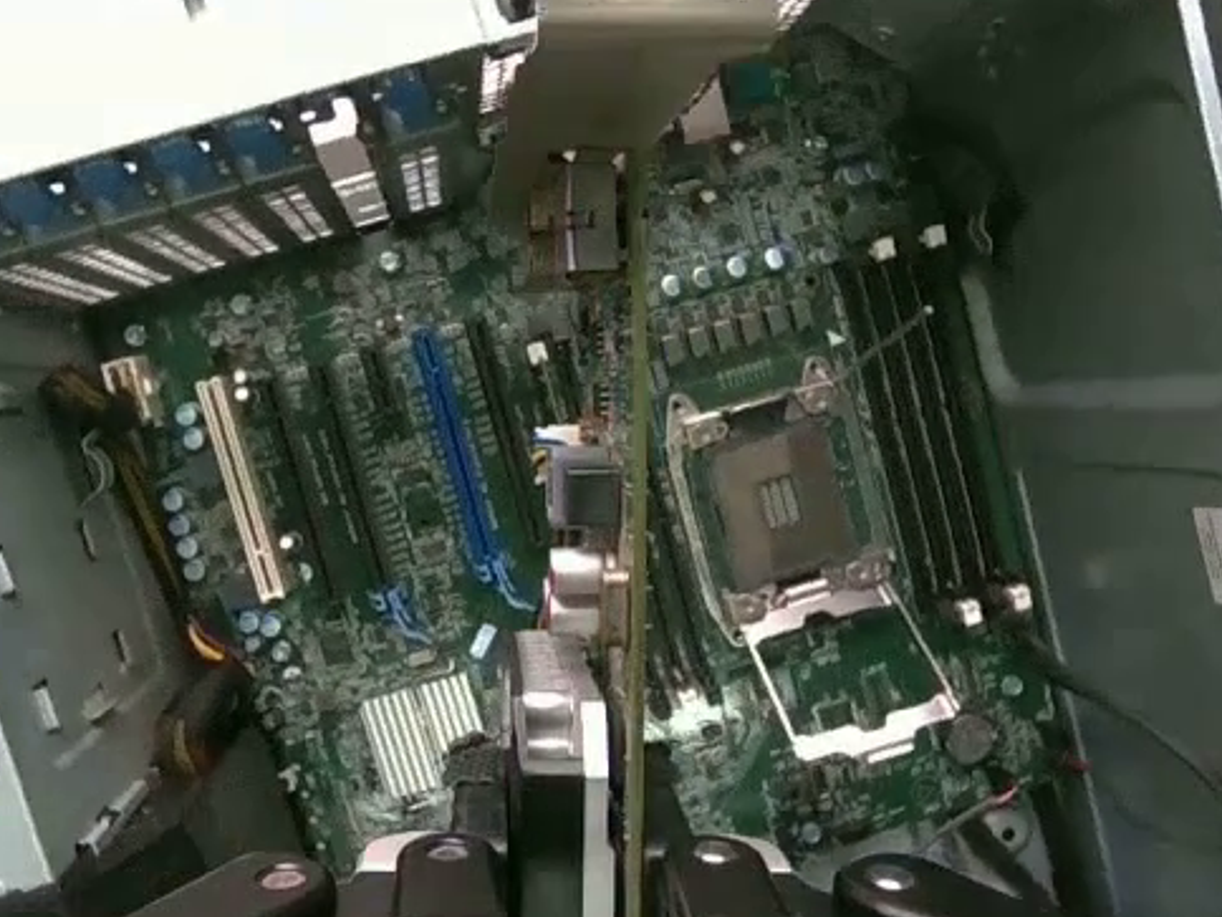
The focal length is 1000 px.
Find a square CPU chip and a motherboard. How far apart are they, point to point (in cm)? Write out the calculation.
Square CPU chip: at (773, 478), depth: about 38.9 cm
Motherboard: at (352, 397), depth: about 38.2 cm
Offset in the image plane: about 16.7 cm
Depth offset = 38.9 - 38.2 = 0.7 cm
Total distance = sqrt(offset in the image plane^2 + depth offset^2) = sqrt(16.7^2 + 0.7^2) = 16.7 cm
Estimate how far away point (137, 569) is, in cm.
36.3
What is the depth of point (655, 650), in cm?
39.2
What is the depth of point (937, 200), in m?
0.384
